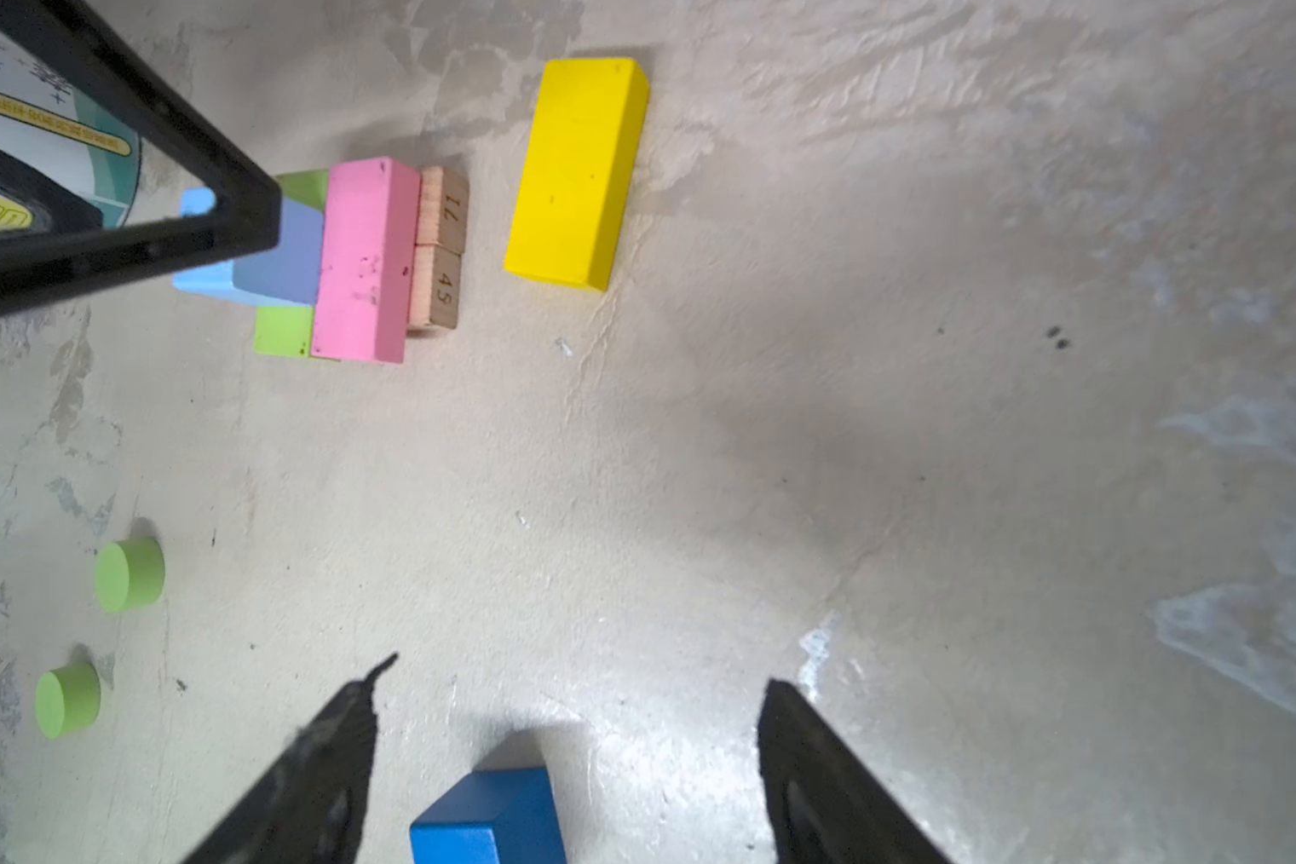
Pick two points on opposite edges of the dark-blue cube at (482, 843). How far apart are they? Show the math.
Real size ≈ 4.3 cm
Edges: (411, 849), (561, 838)
Size in the image = sqrt((561 - 411)^2 + (849 - 838)^2) = 150 px
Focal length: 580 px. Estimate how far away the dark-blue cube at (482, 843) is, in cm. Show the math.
Distance from the camera = focal length * real size / size in the image = 580 * 4.3 / 150 = 16.6 cm
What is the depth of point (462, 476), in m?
0.198
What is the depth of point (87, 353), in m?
0.317
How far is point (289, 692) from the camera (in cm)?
23.0
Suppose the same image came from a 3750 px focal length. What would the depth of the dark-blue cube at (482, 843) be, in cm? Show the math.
Distance from the camera = focal length * real size / size in the image = 3750 * 4.3 / 150 = 107.5 cm
